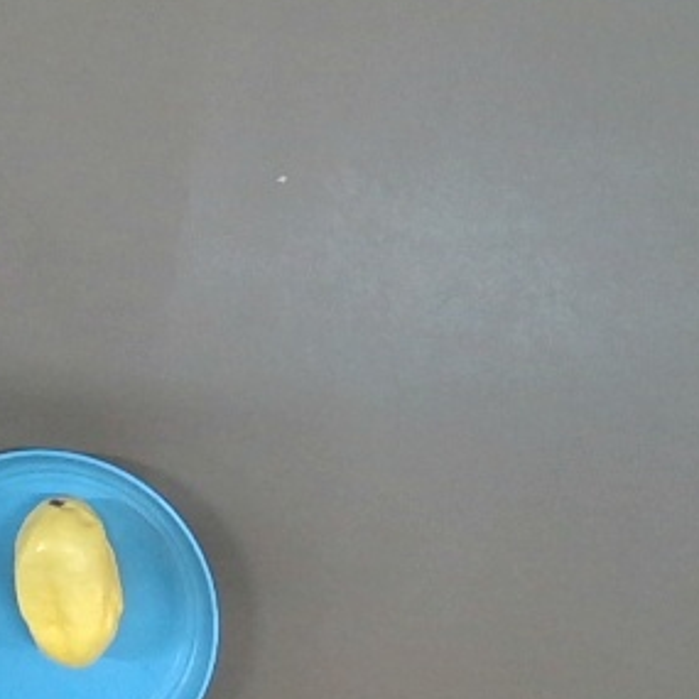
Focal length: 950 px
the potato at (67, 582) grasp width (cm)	5.5
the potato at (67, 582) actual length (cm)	8.9
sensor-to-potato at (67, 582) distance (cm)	48.5
